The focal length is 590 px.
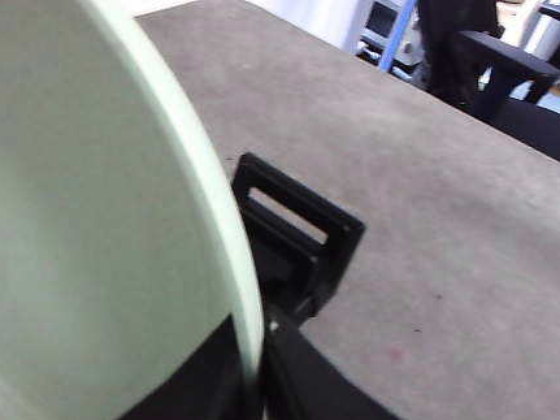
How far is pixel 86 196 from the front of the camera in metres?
0.150

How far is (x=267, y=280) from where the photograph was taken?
0.454 meters

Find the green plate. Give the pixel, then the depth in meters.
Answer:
(26,195), 0.164 meters

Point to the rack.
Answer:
[298,228]

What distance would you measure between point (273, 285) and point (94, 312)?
0.932ft

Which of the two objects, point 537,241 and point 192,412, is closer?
point 192,412

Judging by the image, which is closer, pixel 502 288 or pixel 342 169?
pixel 502 288

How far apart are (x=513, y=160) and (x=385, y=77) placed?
0.218 m

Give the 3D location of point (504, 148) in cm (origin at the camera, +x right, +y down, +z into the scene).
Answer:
(29.3, -8.0, 78.6)

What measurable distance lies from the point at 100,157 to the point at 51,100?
0.019 metres

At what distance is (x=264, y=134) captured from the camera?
66.6 cm

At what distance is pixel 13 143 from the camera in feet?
0.515

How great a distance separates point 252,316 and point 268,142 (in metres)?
0.555

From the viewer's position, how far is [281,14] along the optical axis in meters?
1.155

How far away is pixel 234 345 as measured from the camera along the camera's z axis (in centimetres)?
11.0

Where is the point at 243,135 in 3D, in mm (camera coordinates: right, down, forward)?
(-40, -82, 653)

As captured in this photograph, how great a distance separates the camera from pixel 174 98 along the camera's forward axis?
0.098m

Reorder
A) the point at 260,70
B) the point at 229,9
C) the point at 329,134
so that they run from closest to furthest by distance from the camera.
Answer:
the point at 329,134 < the point at 260,70 < the point at 229,9

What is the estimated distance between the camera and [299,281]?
423 mm
